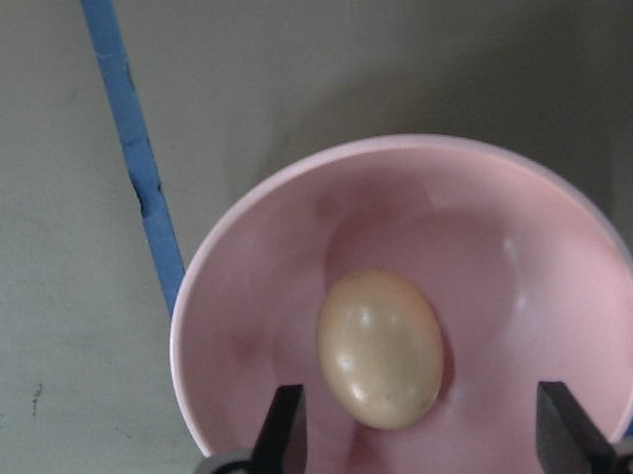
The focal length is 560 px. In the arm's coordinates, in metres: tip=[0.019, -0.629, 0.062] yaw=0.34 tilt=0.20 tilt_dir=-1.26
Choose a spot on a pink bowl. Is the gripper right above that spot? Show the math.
Pink bowl: pixel (528, 278)
Where the gripper would land: (413, 365)
Gap right in the picture ≈ 0.041 m
Gap up in the picture ≈ 0.023 m
Picture right, in the arm's axes = (cos(yaw), sin(yaw)) = (cos(0.34), sin(0.34)) = (0.943, 0.333)
Picture up, in the arm's axes = (-sin(yaw), cos(yaw)) = (-0.333, 0.943)
Move = gap right * picture right + gap up * picture up = 0.041 * (0.943, 0.333) + 0.023 * (-0.333, 0.943) = (0.031, 0.035) m
New position = tip + move = (0.019, -0.629) + (0.031, 0.035) = (0.050, -0.594) m
Distance to move = sqrt(0.031^2 + 0.035^2) = 0.047 m
Lined up (within 0.02 m)? 0.047 >= 0.02, so no
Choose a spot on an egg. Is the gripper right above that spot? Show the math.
Egg: pixel (378, 336)
Where the gripper would land: (413, 365)
Gap right in the picture ≈ -0.011 m
Gap up in the picture ≈ 0.009 m
Picture right, in the arm's axes = (cos(yaw), sin(yaw)) = (cos(0.34), sin(0.34)) = (0.943, 0.333)
Picture up, in the arm's axes = (-sin(yaw), cos(yaw)) = (-0.333, 0.943)
Move = gap right * picture right + gap up * picture up = -0.011 * (0.943, 0.333) + 0.009 * (-0.333, 0.943) = (-0.013, 0.005) m
New position = tip + move = (0.019, -0.629) + (-0.013, 0.005) = (0.006, -0.624) m
Distance to move = sqrt((-0.013)^2 + 0.005^2) = 0.014 m
Lined up (within 0.02 m)? 0.014 < 0.02, so yes
